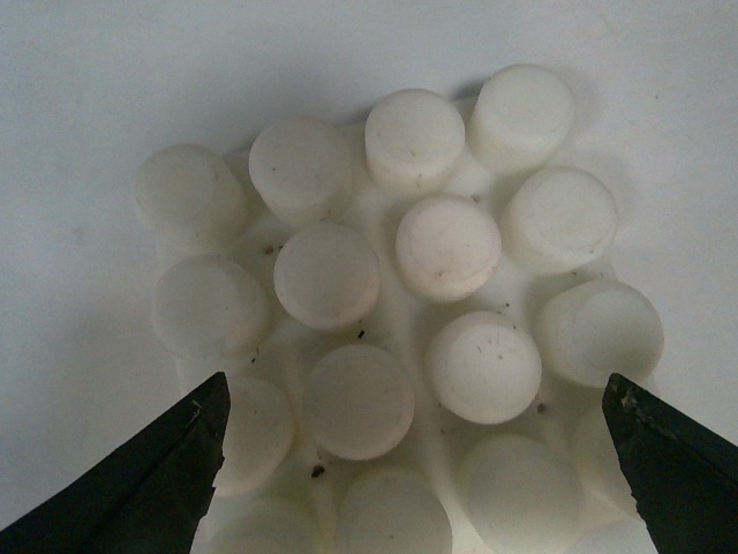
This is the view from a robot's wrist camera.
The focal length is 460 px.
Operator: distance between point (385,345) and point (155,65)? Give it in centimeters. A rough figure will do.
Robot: 11 centimeters or so.
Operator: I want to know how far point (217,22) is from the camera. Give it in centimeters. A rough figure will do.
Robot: 15 centimeters.
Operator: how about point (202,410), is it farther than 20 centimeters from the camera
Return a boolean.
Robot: False
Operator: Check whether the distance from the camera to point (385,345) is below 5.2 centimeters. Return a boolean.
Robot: False
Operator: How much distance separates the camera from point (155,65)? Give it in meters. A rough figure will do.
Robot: Depth: 0.14 meters.
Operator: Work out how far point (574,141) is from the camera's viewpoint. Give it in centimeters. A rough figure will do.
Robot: Roughly 14 centimeters from the viewpoint.
